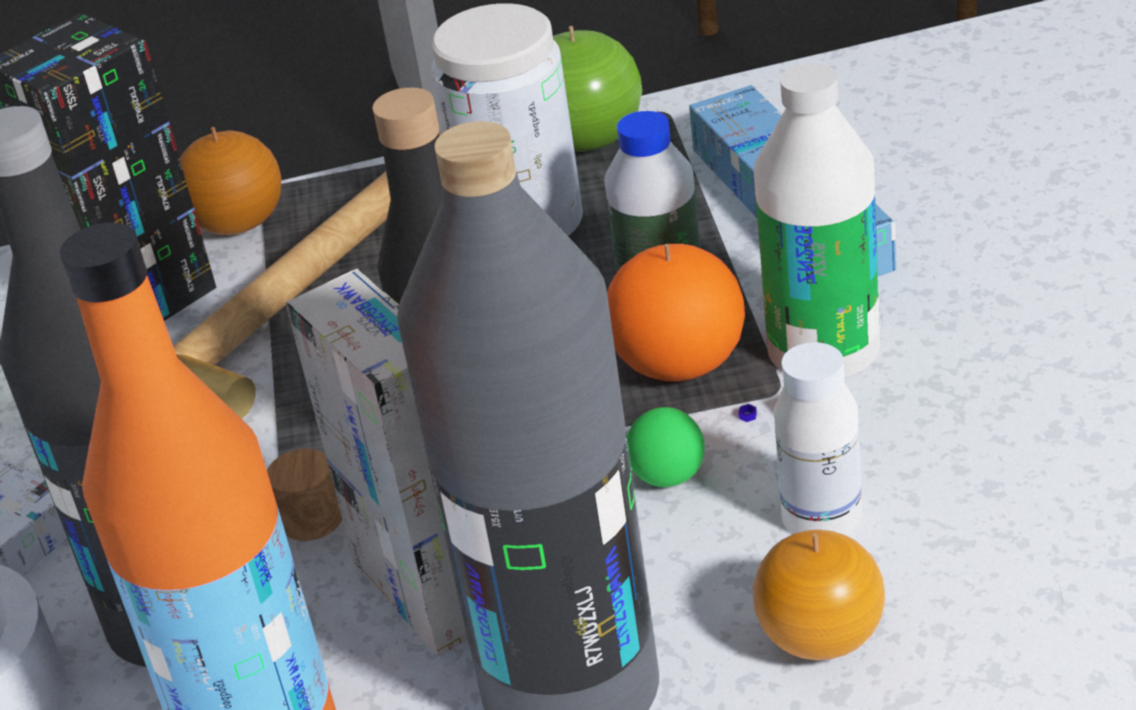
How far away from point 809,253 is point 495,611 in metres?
0.300

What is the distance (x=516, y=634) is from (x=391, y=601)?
5.87 inches

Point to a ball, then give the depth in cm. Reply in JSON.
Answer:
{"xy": [666, 446], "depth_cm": 102.8}

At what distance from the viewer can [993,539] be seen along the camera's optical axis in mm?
995

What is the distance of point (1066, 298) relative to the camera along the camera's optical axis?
1143 millimetres

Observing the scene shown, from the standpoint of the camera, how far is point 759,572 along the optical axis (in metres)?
0.934

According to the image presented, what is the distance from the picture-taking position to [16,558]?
1.056m

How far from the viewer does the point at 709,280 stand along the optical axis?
42.71 inches

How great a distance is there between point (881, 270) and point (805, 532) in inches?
11.32

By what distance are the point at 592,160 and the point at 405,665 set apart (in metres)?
0.462

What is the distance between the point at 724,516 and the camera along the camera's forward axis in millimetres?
1032

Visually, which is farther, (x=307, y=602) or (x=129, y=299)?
(x=307, y=602)

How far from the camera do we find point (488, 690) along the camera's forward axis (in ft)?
3.016

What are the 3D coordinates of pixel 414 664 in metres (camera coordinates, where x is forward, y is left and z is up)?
(0.976, 0.077, -0.155)

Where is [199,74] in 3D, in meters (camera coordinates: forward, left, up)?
(3.015, 0.570, 0.434)

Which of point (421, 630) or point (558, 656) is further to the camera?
point (421, 630)

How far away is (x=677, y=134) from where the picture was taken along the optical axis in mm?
1337

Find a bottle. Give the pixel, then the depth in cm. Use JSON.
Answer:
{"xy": [817, 443], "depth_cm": 96.7}

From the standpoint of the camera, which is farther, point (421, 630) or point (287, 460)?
point (287, 460)
